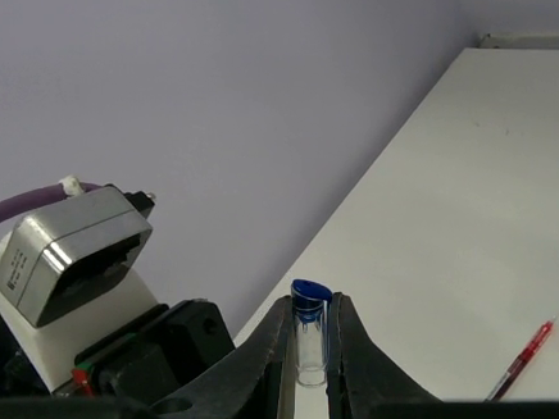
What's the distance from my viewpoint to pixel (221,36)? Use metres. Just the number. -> 0.63
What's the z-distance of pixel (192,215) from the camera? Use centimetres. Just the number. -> 67
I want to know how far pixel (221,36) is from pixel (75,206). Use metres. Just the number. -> 0.50
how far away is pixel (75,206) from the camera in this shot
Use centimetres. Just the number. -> 18
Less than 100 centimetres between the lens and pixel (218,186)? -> Yes
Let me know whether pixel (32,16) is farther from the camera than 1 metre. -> No
